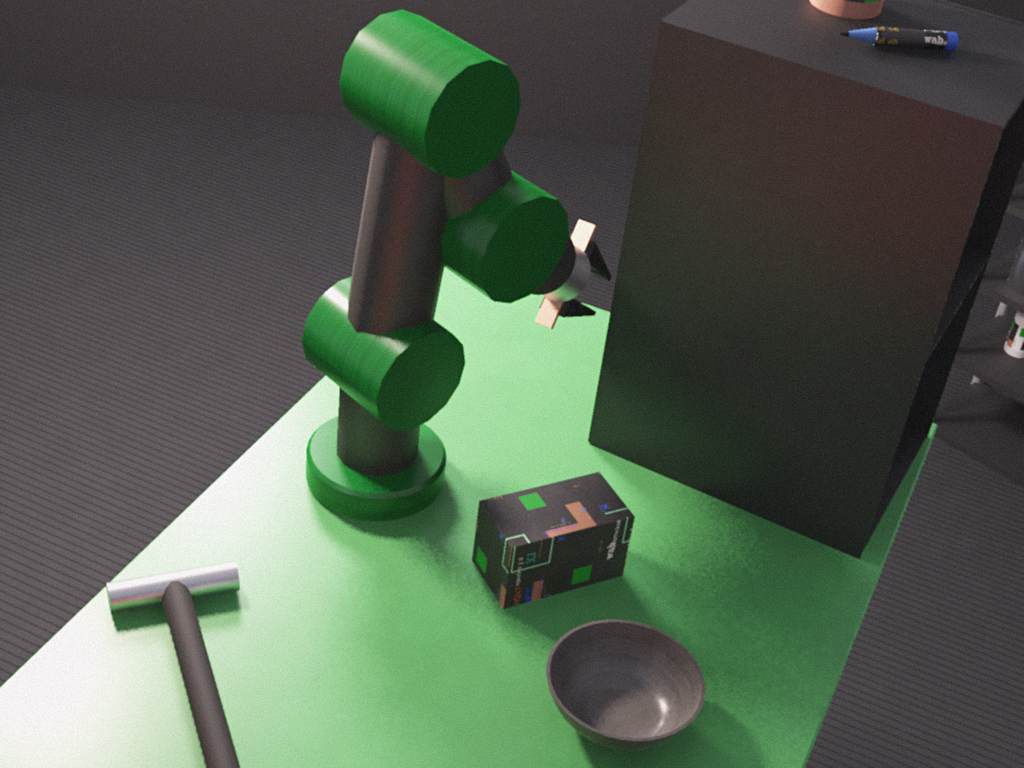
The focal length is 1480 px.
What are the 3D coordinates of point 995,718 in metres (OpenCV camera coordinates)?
(0.812, 0.562, 2.482)

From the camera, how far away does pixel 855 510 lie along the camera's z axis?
139.9cm

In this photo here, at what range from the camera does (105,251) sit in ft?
10.97

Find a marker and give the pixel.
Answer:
(906,38)

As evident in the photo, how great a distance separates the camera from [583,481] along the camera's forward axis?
1357 millimetres

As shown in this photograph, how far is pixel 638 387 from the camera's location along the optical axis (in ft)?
4.78

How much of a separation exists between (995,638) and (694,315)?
1525mm

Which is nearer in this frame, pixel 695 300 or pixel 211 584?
pixel 211 584

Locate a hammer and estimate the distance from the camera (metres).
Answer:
[188, 643], 1.213 metres

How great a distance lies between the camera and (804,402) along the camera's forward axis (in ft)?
4.49

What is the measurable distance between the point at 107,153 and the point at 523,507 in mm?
2689

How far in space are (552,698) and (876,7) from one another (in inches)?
26.18

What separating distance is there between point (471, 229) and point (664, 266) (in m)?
0.22

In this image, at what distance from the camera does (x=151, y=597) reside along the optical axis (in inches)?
49.63

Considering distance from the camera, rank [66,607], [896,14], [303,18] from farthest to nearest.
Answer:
1. [303,18]
2. [66,607]
3. [896,14]

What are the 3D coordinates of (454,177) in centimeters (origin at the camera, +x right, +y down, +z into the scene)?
(-4.7, -17.0, 121.6)

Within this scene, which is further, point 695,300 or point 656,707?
point 695,300

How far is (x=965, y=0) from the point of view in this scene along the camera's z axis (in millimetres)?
3801

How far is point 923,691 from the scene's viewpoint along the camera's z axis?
8.250ft
